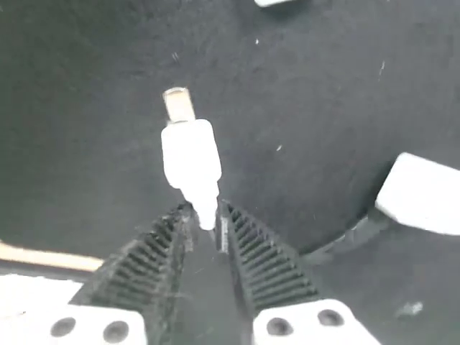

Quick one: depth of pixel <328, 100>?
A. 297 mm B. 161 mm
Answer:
B
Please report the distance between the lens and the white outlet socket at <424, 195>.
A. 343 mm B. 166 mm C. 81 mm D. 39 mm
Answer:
B
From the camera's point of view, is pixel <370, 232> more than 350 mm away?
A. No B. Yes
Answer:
A
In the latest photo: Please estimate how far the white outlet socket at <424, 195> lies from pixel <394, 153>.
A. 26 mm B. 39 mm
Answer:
A
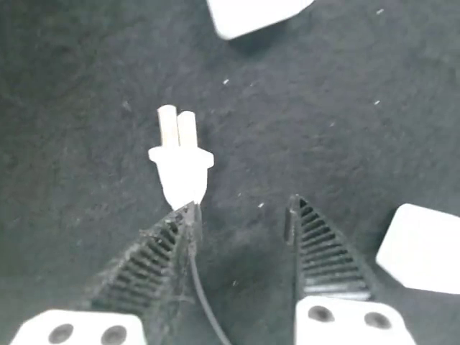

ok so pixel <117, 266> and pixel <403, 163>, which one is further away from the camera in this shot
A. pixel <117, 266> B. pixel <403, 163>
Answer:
B
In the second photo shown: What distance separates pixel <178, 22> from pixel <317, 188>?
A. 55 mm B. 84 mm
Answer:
B
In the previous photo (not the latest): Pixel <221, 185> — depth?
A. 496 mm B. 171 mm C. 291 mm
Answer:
B
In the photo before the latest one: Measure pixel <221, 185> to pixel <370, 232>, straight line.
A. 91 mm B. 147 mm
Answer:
A
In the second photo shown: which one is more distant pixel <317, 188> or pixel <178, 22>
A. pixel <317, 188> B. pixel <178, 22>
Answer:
A
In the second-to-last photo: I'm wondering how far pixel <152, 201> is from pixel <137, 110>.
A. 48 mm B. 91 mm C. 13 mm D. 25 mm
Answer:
A
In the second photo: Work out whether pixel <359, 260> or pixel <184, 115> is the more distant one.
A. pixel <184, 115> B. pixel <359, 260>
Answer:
A
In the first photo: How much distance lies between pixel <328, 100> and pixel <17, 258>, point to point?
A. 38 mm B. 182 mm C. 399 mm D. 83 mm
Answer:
B
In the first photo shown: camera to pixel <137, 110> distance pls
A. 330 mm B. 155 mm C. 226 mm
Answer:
B
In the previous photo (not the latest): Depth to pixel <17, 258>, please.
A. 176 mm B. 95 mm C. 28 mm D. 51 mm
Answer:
A
